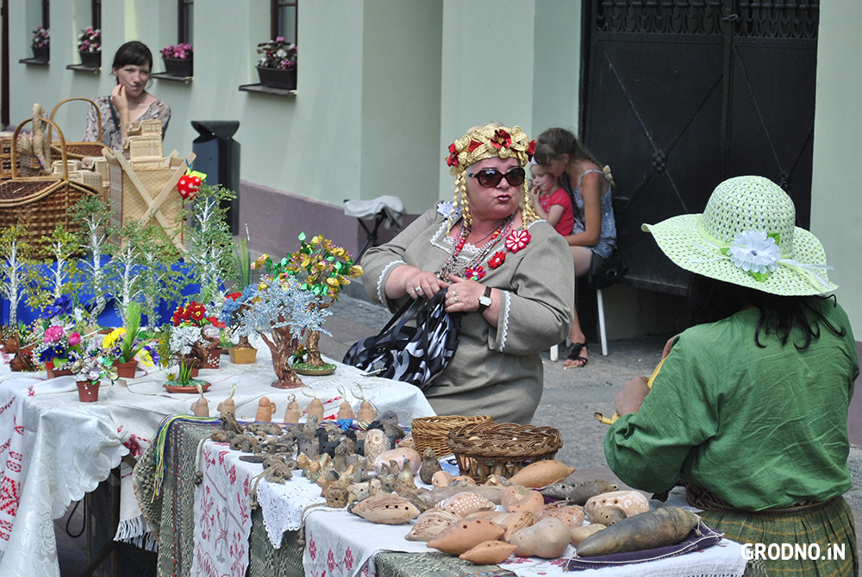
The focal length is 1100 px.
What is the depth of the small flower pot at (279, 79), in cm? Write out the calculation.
Edge pixels: (259, 77), (296, 79)
Real span ≈ 36.6 cm
Span in pixels = sqrt((296 - 259)^2 + (79 - 77)^2) = 37 px
Depth = focal length * real span / span in pixels = 1100 * 36.6 / 37 = 1088.1 cm
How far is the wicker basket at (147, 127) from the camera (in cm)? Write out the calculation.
Edge pixels: (128, 127), (162, 128)
Real span ≈ 15.8 cm
Span in pixels = sqrt((162 - 128)^2 + (128 - 127)^2) = 34 px
Depth = focal length * real span / span in pixels = 1100 * 15.8 / 34 = 511.2 cm
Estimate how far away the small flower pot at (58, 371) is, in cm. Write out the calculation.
Edge pixels: (46, 372), (72, 372)
Real span ≈ 8.6 cm
Span in pixels = 72 - 46 = 26 px
Depth = focal length * real span / span in pixels = 1100 * 8.6 / 26 = 363.8 cm
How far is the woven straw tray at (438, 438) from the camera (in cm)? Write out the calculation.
Edge pixels: (411, 422), (491, 420)
Real span ≈ 21.6 cm
Span in pixels = sqrt((491 - 411)^2 + (422 - 420)^2) = 80 px
Depth = focal length * real span / span in pixels = 1100 * 21.6 / 80 = 297.0 cm
